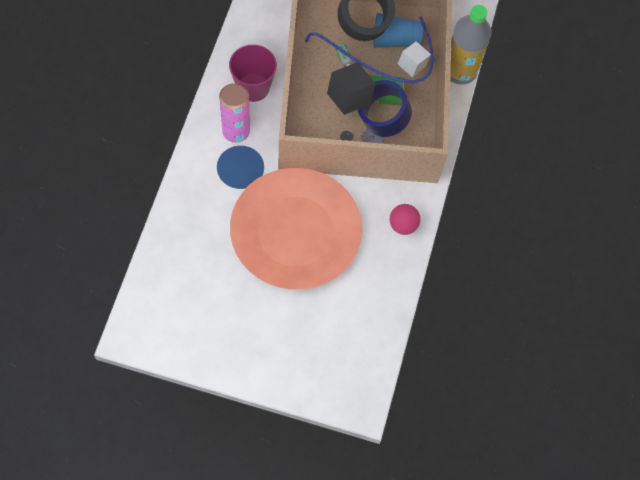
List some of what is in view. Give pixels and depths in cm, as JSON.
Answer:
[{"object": "plate", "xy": [296, 228], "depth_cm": 186.6}, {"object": "block", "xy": [414, 59], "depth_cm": 188.8}]

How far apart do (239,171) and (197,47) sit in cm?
115.7

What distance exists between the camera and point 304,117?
1.96m

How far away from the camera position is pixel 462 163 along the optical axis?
2.86 meters

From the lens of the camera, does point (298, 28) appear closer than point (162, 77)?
Yes

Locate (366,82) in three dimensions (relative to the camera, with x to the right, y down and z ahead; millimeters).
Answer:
(83, -281, 1828)

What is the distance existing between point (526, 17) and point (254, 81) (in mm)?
1351

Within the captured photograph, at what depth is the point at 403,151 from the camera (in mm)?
1810

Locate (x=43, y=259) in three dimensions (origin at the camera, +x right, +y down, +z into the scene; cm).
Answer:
(-72.5, 5.1, 269.1)

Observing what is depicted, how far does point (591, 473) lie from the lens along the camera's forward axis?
8.342 feet

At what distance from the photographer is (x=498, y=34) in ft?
9.92

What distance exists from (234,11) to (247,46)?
0.526 ft

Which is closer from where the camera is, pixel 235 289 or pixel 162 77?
pixel 235 289

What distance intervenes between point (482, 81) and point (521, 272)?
0.59 meters

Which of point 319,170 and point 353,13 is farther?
point 353,13

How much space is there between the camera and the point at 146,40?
296.1cm

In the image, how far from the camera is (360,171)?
1895 mm

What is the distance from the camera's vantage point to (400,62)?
6.285ft
